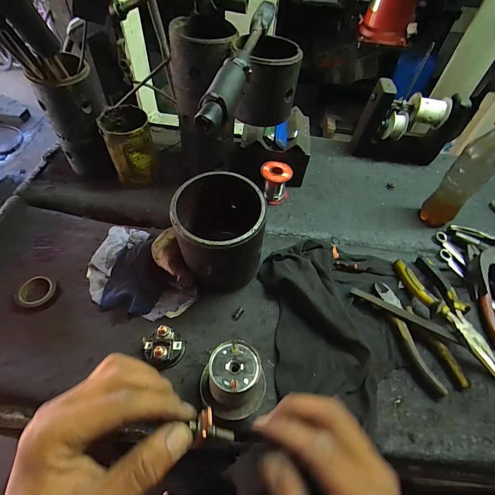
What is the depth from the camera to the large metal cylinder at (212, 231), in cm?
38.7
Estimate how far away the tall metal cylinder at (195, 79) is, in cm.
45.2
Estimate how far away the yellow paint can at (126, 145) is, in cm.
48.5
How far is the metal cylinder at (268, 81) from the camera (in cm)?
37.4
